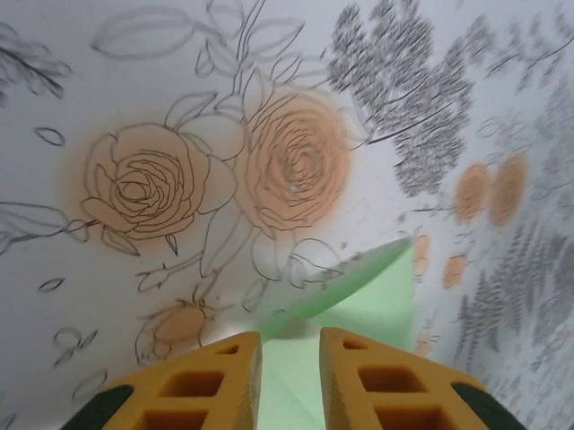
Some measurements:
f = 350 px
1. In gripper-forward terms, how far away is the pale green paper plane seen at 377,287 from the tips?
45 mm.
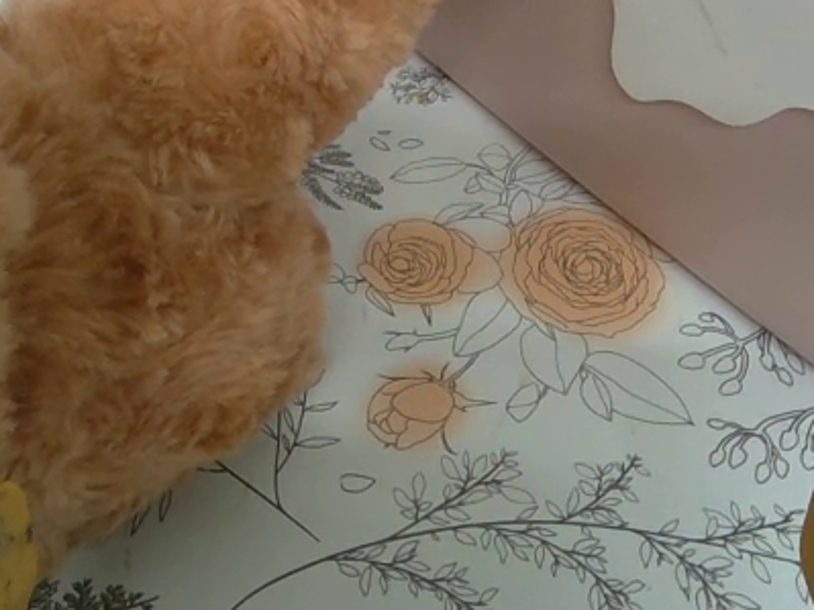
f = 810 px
2. In gripper-forward terms, how far away is the brown teddy bear seen at 64,137 from the tips?
29 mm.
